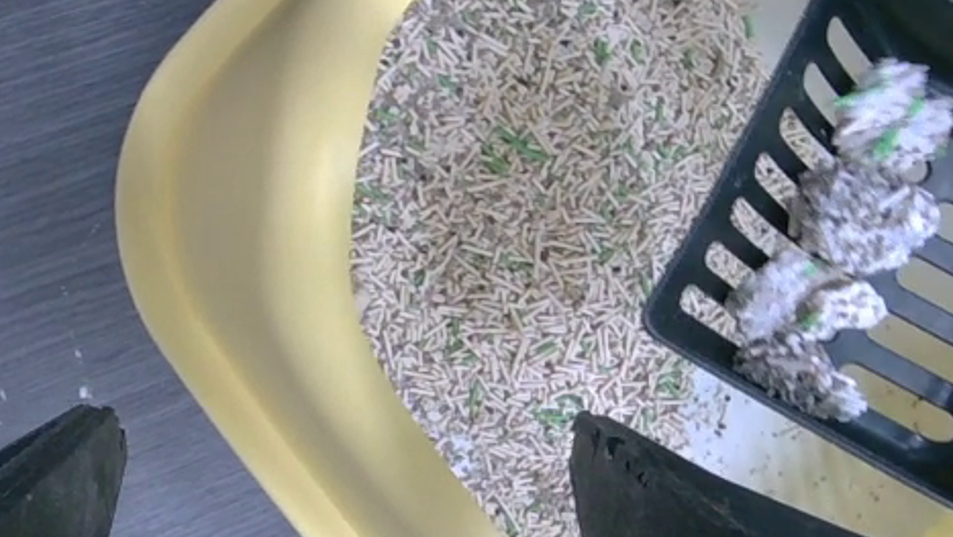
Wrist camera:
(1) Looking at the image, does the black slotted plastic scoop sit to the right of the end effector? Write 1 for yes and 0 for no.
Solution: 1
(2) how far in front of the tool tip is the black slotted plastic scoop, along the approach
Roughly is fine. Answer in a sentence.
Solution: The gripper's remaining advance to be level with the black slotted plastic scoop is 3 inches.
